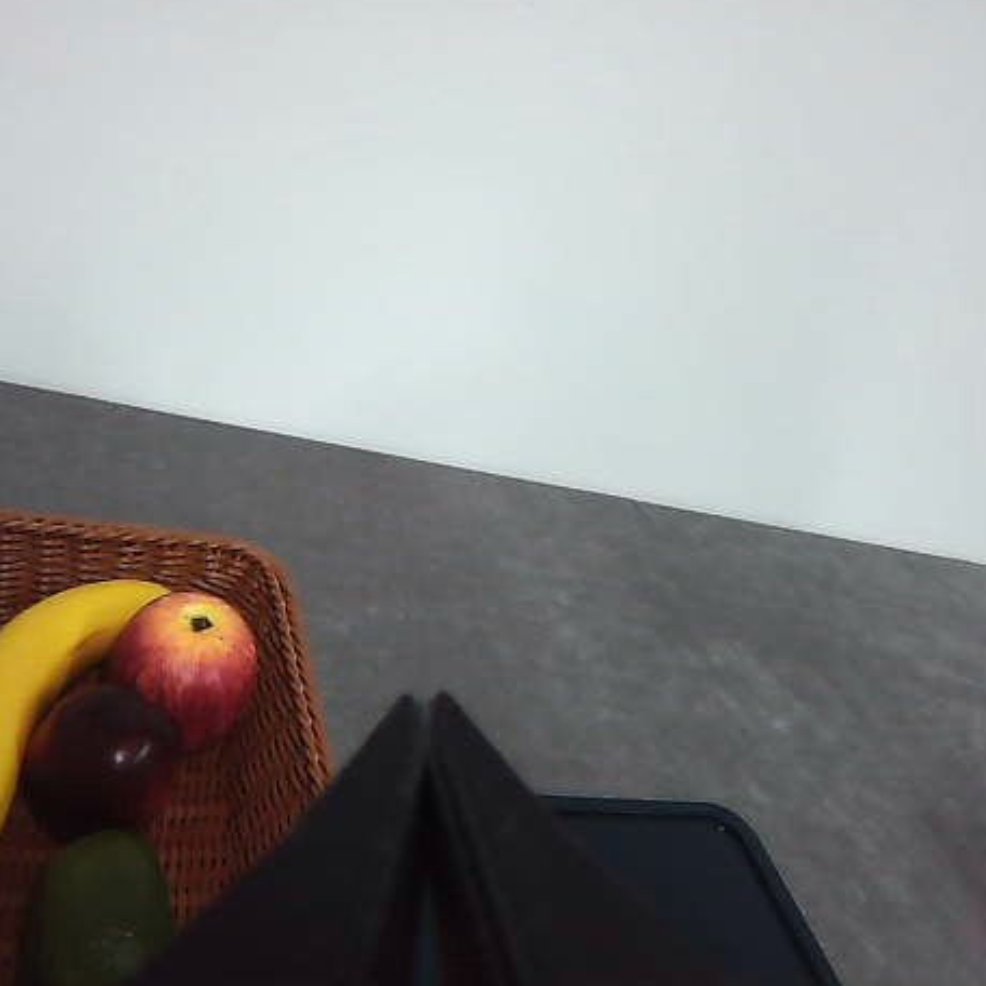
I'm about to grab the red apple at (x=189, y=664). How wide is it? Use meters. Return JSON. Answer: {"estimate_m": 0.068}
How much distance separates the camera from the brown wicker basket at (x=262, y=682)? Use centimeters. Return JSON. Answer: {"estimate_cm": 50.5}
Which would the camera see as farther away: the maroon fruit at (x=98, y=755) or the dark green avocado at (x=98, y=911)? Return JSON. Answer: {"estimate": "maroon fruit"}
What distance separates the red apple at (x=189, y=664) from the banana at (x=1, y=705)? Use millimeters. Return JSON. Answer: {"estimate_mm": 80}
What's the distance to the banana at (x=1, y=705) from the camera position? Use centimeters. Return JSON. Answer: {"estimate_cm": 42.5}
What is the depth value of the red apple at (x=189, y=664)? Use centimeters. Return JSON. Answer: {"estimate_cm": 45.4}
